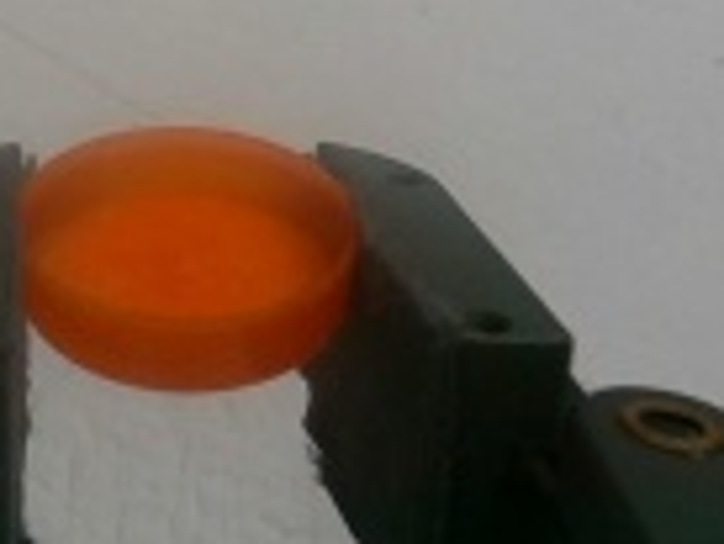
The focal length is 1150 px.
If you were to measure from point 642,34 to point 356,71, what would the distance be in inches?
2.32

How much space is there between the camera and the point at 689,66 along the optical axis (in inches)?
9.26

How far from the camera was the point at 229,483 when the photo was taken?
0.158 metres

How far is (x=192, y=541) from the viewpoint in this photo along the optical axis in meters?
0.151

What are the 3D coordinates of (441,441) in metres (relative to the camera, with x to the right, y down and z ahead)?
(0.005, 0.011, 0.080)

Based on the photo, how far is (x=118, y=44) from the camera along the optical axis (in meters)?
0.208

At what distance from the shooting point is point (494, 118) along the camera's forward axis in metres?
0.215

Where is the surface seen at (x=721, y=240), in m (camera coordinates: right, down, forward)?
(0.056, -0.006, 0.207)

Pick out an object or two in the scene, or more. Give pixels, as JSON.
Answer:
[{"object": "translucent orange lid", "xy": [187, 256]}]

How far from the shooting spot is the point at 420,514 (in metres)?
0.081

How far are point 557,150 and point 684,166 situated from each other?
0.021 metres

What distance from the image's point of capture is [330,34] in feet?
0.729

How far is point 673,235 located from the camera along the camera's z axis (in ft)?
0.673
